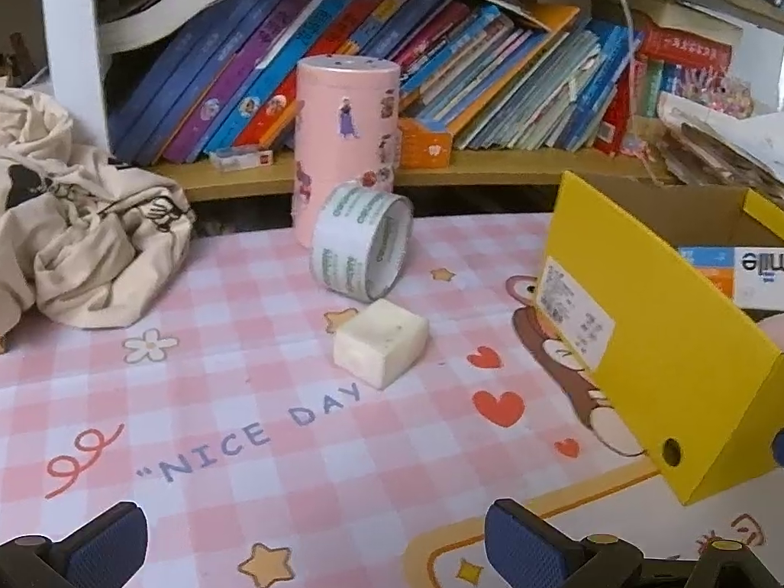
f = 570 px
The pink checked mat @ (240,454) and the pink sticker-covered canister @ (347,126): which is further from the camera? the pink sticker-covered canister
Hey, how wide's the cream block @ (382,344)? Round it. Don't use digits. two inches
From this vantage point, how far off is the crumpled beige cloth @ (50,225)? Round it. Don't use digits. fifteen inches
I want to know how far the usmile carton @ (763,279) is from the cream block @ (382,344). Round it. Don't use digits. thirteen inches
Is the cream block @ (382,344) or is the open yellow box @ (691,378) the farther one from the camera? the cream block
